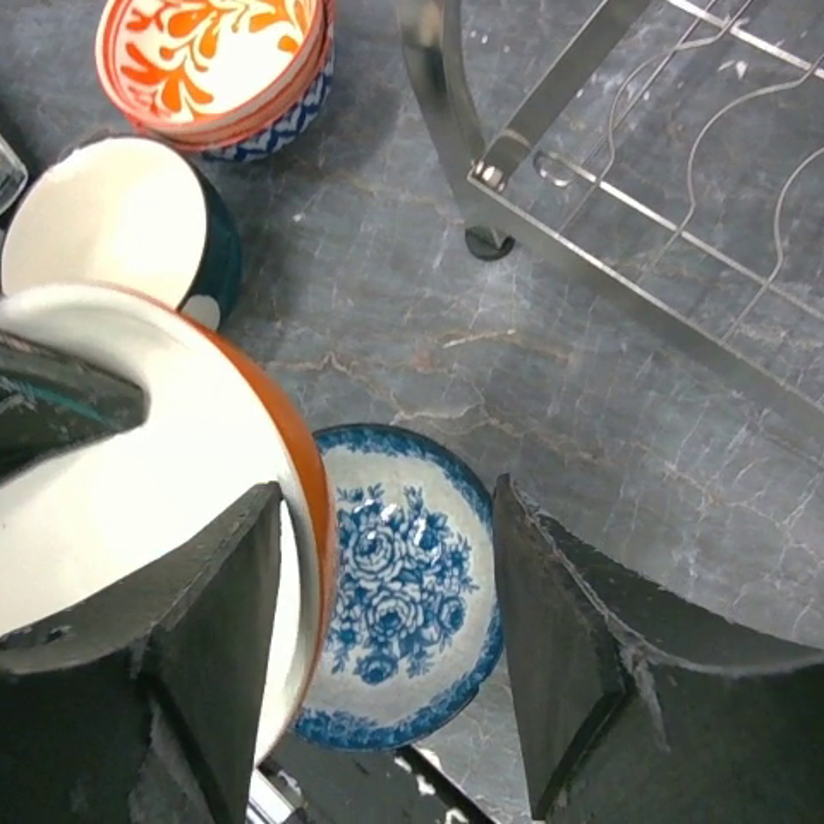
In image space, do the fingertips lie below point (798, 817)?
No.
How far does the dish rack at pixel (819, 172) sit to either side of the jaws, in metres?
Right by 0.184 m.
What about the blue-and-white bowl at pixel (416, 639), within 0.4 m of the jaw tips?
Yes.
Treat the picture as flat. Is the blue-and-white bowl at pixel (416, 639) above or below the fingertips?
Below.
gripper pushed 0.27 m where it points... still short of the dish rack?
No.
